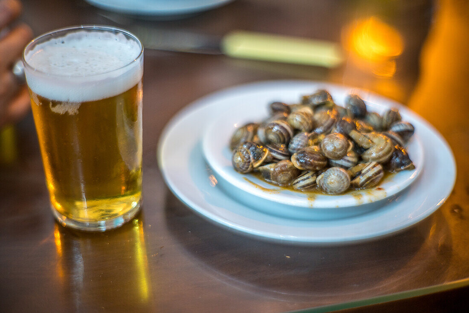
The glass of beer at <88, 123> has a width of 5.9 cm.
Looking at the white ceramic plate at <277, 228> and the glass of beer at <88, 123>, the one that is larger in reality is the white ceramic plate.
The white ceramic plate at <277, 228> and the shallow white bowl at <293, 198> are 2.0 cm apart.
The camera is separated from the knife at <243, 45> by 61.4 cm.
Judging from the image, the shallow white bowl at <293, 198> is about 13.3 cm long.
